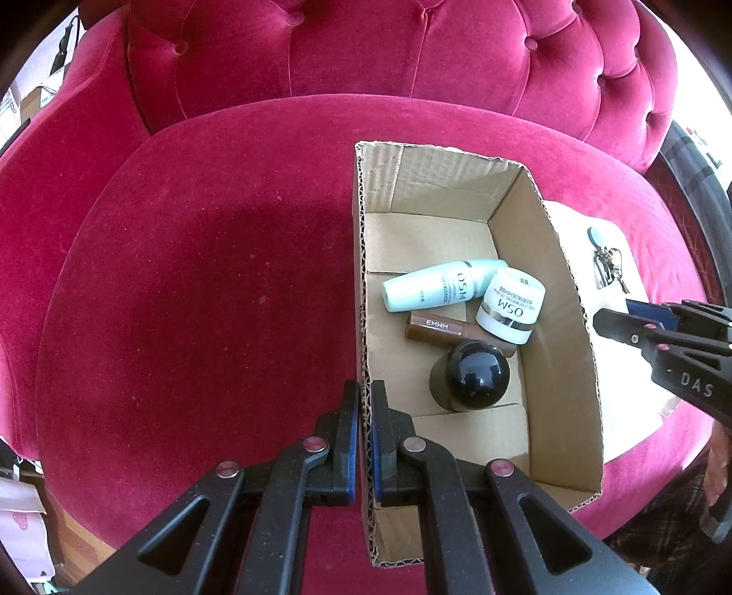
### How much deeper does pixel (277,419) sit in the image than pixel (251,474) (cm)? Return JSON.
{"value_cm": 8.6}

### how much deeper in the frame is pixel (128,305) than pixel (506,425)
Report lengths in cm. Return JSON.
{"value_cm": 2.4}

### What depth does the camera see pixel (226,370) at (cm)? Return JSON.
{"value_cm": 16.2}

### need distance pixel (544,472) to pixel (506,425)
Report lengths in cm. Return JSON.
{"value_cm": 4.3}

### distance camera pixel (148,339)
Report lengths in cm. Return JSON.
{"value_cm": 16.6}

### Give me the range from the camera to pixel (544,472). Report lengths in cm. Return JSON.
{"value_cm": 12.7}

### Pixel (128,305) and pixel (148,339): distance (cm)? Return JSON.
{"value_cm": 4.5}

